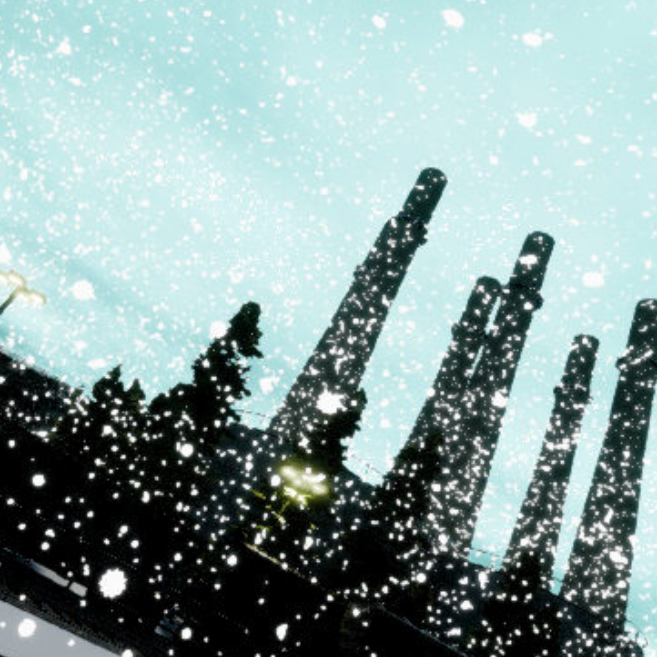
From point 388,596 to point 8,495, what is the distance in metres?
20.9

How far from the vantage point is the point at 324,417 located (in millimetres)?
34734

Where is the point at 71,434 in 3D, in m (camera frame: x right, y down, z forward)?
(-13.24, 5.48, 29.78)

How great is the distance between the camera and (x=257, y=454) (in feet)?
130

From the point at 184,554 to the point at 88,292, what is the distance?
2218 cm

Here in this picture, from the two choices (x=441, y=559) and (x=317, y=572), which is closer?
(x=317, y=572)

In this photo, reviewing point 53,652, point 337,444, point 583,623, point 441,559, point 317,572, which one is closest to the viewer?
point 53,652

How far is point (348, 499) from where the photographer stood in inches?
1532

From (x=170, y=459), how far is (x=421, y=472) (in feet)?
50.5

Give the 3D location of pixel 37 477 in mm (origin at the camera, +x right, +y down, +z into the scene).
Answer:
(-3985, 2049, 7907)

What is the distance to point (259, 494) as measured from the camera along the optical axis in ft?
106

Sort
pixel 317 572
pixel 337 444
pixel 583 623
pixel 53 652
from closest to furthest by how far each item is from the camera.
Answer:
pixel 53 652, pixel 337 444, pixel 317 572, pixel 583 623

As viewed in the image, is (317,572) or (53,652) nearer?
(53,652)

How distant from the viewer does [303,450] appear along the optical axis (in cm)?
3337

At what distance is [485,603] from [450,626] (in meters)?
5.86

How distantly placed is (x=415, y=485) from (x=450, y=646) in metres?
12.9

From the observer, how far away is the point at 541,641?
3675 centimetres

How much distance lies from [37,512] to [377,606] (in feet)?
41.9

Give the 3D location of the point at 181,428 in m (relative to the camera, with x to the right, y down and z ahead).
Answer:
(-9.06, 6.17, 35.58)

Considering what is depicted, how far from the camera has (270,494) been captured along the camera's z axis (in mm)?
32697

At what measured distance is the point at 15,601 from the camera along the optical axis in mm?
16611

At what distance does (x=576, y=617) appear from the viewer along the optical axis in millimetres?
42381
